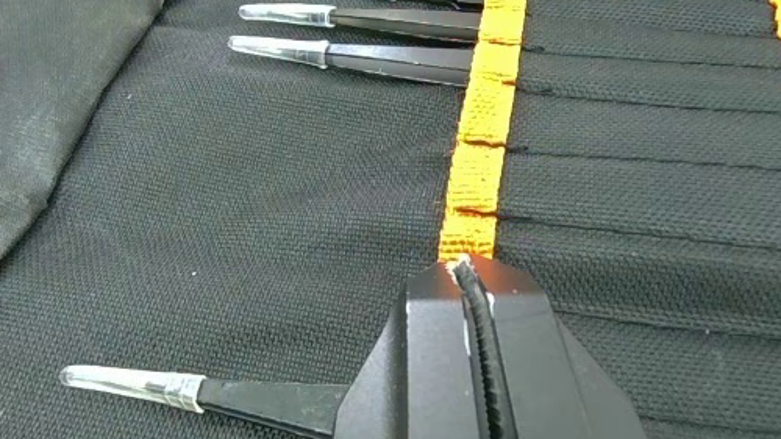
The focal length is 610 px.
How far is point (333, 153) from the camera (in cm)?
12.9
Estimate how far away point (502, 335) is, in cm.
7.0
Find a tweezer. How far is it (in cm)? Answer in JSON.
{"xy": [411, 22], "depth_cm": 15.0}
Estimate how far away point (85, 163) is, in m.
0.132
